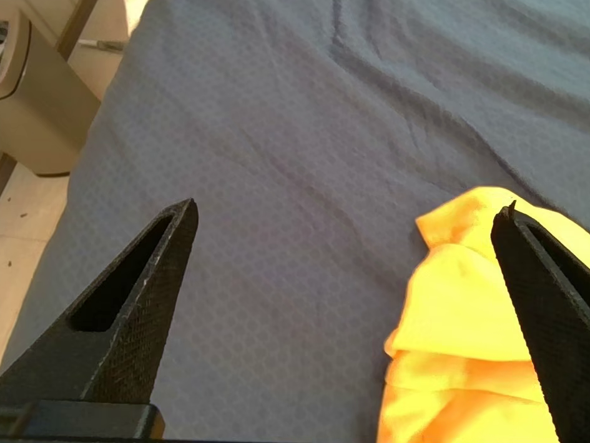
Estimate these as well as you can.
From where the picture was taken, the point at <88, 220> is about 28 centimeters away.
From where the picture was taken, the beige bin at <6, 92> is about 82 centimeters away.
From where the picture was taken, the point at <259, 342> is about 23 centimeters away.
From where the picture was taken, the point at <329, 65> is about 31 centimeters away.
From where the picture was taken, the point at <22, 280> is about 100 centimeters away.
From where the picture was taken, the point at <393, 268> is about 24 centimeters away.
